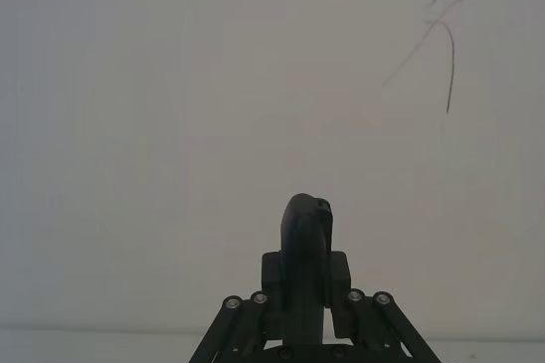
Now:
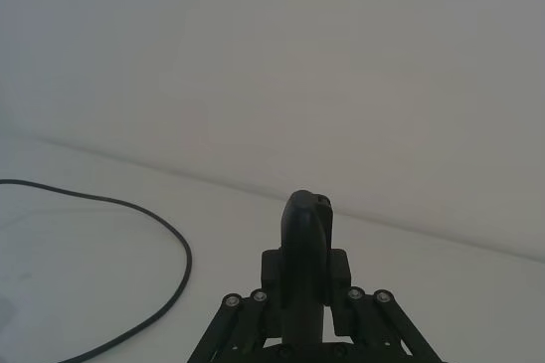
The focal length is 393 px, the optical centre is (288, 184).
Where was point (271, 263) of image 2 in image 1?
on the gripper
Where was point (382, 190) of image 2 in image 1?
hidden
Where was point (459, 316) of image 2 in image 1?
out of view
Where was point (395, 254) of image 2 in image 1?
out of view
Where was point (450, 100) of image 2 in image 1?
hidden
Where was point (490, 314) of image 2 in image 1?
out of view
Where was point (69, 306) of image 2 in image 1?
out of view
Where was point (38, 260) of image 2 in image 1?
out of view
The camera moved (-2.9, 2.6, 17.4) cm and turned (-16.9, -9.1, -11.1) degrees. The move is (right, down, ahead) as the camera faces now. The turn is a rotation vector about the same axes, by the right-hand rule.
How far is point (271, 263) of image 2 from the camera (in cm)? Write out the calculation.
Same point in image 1: it moves with the camera, so can't triangulate
Estimated depth ≈ 16.3 cm
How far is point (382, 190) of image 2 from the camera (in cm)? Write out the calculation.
Same point in image 1: hidden, so can't triangulate
Estimated depth ≈ 44.2 cm
